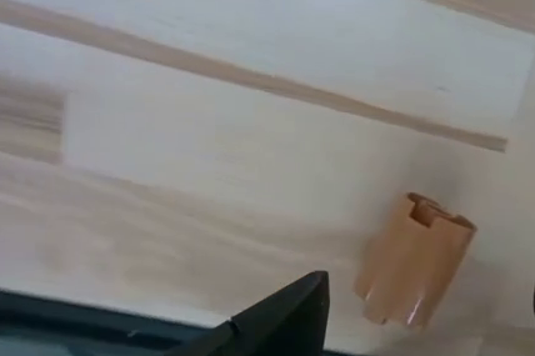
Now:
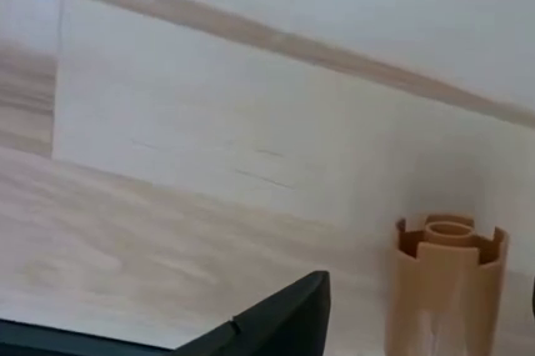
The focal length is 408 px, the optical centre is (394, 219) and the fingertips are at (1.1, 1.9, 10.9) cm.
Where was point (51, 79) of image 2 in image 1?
[58, 105]
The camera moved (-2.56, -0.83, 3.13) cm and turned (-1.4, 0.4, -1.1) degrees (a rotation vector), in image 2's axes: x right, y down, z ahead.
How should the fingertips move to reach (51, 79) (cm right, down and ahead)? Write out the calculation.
Match in image 1: (58, 105)
Lens distortion: small
Without the rotation = (58, 105) rotated by (1.4, -0.4, 1.1) degrees = (53, 87)
Disparity in y = 87 − 79 = 8 px, too small to triangulate
Depth by eye ≈ 10.4 cm
Right of the camera = (x − centre x) × depth ÷ focal length = (51 − 394) × 10.4 ÷ 408 = -8.7 cm
Down from the camera = (y − centre y) × depth ÷ focal length = (79 − 219) × 10.4 ÷ 408 = -3.6 cm
From the fingertips = (right, down, depth) − fingertips = (-8.7, -3.6, 10.4) − (1.1, 1.9, 10.9) = (-9.8, -5.5, -0.5) cm
If I closed now, would that point be between the fingertips? no
